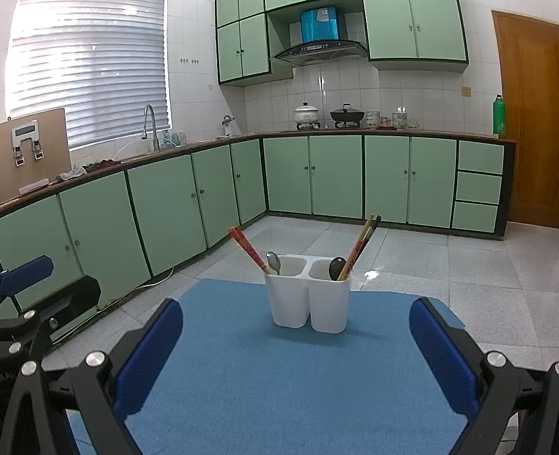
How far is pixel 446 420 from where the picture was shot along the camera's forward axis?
259mm

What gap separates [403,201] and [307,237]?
80.7 cm

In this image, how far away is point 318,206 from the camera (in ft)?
7.836

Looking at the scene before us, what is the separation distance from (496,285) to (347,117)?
1737mm

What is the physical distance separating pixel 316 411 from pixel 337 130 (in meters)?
2.059

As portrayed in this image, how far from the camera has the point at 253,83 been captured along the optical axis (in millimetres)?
2695

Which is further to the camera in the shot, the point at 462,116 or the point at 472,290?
the point at 462,116

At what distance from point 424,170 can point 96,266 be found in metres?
2.224

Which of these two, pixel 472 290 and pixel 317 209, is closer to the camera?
pixel 472 290

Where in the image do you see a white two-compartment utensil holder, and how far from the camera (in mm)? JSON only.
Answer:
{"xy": [308, 293], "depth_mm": 466}

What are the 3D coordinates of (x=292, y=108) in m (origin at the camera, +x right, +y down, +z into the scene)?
(0.126, -1.236, 2.687)

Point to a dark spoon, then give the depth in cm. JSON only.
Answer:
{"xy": [336, 267], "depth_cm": 48.1}

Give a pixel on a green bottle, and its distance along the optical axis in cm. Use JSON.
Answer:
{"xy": [499, 114], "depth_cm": 149.2}

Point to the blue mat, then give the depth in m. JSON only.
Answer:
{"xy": [286, 403], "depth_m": 0.344}

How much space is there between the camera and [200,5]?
2.036 m

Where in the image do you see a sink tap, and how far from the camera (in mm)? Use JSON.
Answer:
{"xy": [155, 140], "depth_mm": 1899}

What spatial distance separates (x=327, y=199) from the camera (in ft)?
7.623

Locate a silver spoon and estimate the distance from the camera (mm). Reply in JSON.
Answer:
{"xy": [273, 262], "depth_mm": 504}

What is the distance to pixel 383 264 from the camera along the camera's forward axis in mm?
1626

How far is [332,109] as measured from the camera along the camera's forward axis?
2491 millimetres

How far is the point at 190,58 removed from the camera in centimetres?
216.5

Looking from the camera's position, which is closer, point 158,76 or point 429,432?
point 429,432

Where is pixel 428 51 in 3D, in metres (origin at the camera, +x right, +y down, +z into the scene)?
(1.080, -1.304, 1.513)
